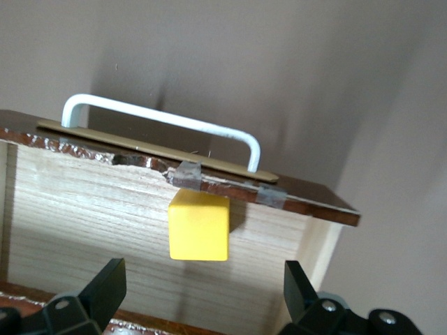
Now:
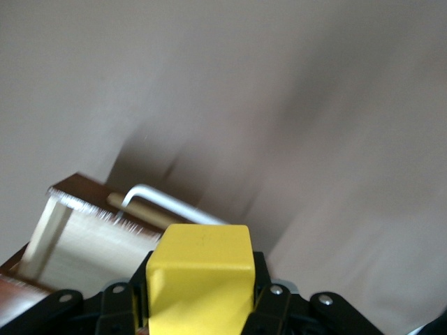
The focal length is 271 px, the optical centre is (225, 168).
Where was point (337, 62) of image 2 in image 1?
out of view
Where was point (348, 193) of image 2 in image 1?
[436, 75]
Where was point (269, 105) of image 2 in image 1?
out of view
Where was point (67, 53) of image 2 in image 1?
out of view
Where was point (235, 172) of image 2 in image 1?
[247, 86]
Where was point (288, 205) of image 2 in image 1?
[340, 118]
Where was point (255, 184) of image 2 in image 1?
[282, 98]
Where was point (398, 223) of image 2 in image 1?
out of view
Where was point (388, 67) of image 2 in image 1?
out of view
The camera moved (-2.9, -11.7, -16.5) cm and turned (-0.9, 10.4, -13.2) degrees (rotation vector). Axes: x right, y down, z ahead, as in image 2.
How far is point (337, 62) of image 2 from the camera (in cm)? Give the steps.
Same point in image 1: out of view, so can't triangulate
Depth ~ 47.1 cm
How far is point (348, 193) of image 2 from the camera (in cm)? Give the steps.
Same point in image 1: (436, 75)
Lens distortion: small
With the camera's turn undone = (436, 75) rotated by (0.9, -10.4, 13.2) degrees = (381, 121)
Disparity in y = 121 - 193 = -72 px
Pixels from centre = 121 - 168 = -47 px
Depth = (focal length * move down - pixels from centre * move ahead) / disparity = (271 * (-11.7) - (-47) * (-16.5)) / (-72) = (-3170.7 - 775.5) / (-72) = -3946.2 / (-72) = 54.8 cm
